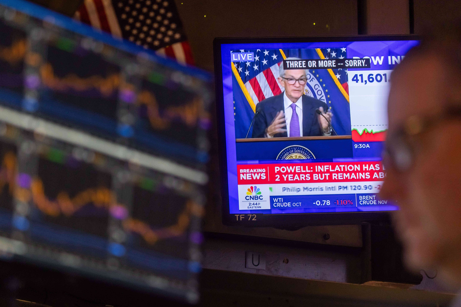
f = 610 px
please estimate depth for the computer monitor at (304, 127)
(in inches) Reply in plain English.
Close to 42.6 inches.

